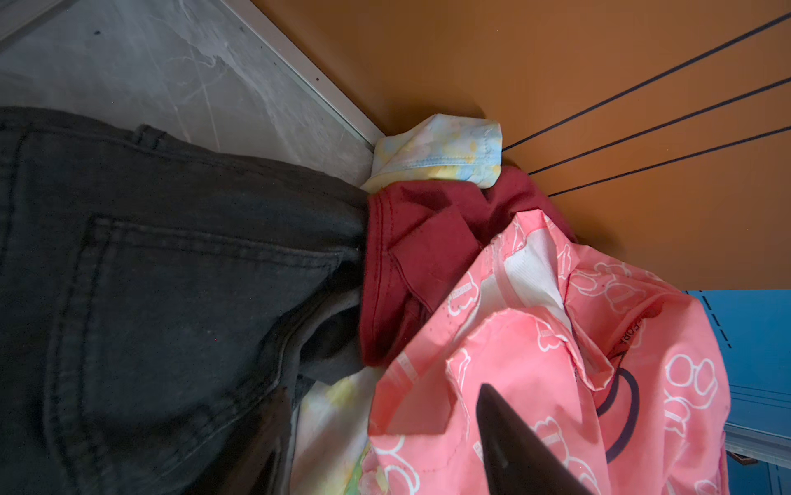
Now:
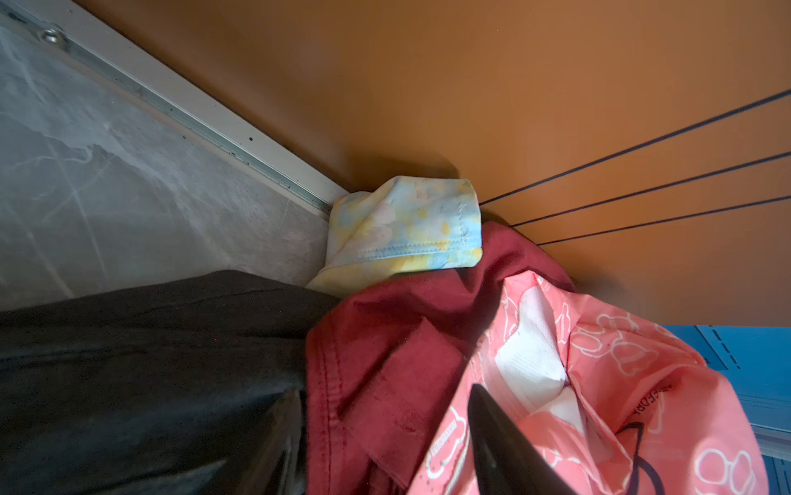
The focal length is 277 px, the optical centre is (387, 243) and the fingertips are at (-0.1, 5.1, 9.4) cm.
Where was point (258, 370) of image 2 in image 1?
[336, 207]
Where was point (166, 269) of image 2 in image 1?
[258, 155]
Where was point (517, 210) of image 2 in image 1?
[531, 158]
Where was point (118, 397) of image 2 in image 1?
[256, 190]
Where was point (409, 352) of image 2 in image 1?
[440, 222]
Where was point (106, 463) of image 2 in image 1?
[248, 225]
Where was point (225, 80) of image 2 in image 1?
[305, 27]
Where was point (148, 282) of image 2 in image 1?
[249, 156]
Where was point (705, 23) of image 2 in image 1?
out of view
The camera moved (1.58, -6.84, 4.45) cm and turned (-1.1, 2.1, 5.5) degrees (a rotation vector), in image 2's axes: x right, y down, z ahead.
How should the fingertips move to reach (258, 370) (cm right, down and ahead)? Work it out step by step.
Same point in image 1: (336, 207)
Lens distortion: small
With the camera's turn undone = (336, 207) rotated by (1.1, -2.1, -5.5) degrees = (322, 207)
Disparity in y = 207 - 370 = -163 px
Pixels from centre = 207 - 243 = -36 px
Depth = (focal length × move down - pixels from centre × move ahead) / disparity = (277 × (-6.84) - (-36) × 4.45) / (-163) = (-1894.68 - (-160.2)) / (-163) = -1734.48 / (-163) = 10.6 cm
Right of the camera ≈ -4.9 cm
Down from the camera ≈ 4.6 cm
Offset = (right, down, depth) - fingertips = (-4.9, 4.6, 10.6) - (-0.1, 5.1, 9.4) = (-4.8, -0.5, 1.2) cm
Between the fingers? maybe
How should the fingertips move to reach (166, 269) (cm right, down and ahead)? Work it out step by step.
Same point in image 1: (258, 155)
Lens distortion: small, but non-square pixels can throw off triangulation
Estimated depth ≈ 15.7 cm
Right of the camera = (x - centre x) × depth / focal length = (166 - 387) × 15.7 / 277 = -12.5 cm
Down from the camera = (y - centre y) × depth / focal length = (269 - 243) × 15.7 / 277 = 1.5 cm
Offset = (right, down, depth) - fingertips = (-12.5, 1.5, 15.7) - (-0.1, 5.1, 9.4) = (-12.4, -3.6, 6.3) cm
Between the fingers? no
